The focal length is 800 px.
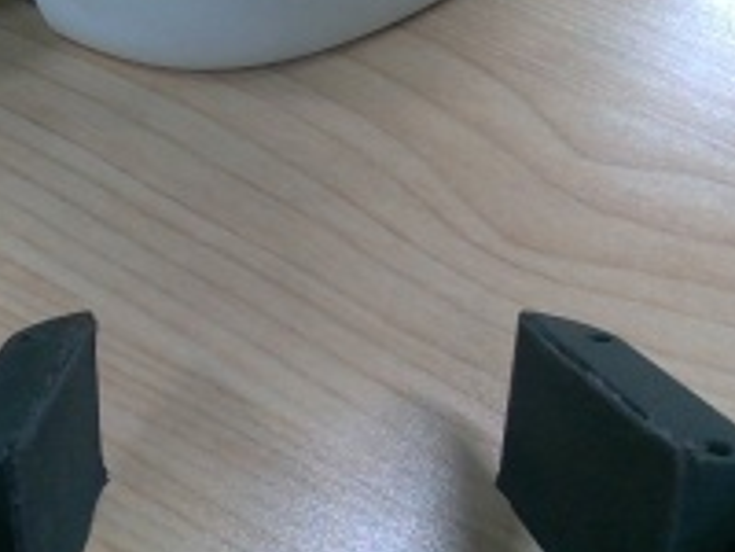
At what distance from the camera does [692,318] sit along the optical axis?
134mm

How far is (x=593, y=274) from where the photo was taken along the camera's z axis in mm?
136

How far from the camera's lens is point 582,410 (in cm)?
8.2

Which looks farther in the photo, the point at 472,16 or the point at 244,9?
the point at 472,16

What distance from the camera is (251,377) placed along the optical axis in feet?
0.38

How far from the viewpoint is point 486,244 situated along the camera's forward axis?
137mm

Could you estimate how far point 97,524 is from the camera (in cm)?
10.1

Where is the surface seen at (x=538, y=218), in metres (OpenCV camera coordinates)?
(0.028, -0.009, 0.141)

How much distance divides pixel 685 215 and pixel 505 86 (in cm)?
4.0

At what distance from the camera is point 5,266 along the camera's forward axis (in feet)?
0.40

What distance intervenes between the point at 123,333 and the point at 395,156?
0.06 meters

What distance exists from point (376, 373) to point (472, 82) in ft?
0.22

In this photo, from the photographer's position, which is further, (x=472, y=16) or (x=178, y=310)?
(x=472, y=16)

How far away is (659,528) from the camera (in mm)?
72

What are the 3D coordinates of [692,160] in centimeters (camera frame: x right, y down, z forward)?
(5.6, -2.0, 15.4)

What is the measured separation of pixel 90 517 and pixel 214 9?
0.08 metres

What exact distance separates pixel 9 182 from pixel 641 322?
0.346ft

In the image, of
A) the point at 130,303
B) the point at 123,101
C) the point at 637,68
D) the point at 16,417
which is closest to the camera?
the point at 16,417

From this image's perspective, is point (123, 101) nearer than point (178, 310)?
No

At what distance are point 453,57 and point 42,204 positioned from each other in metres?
0.08

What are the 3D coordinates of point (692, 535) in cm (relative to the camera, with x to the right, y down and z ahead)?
(2.7, 2.2, 7.1)

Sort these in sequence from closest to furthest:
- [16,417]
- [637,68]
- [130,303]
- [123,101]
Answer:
[16,417] → [130,303] → [123,101] → [637,68]

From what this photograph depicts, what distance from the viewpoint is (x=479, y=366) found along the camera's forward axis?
0.12 m
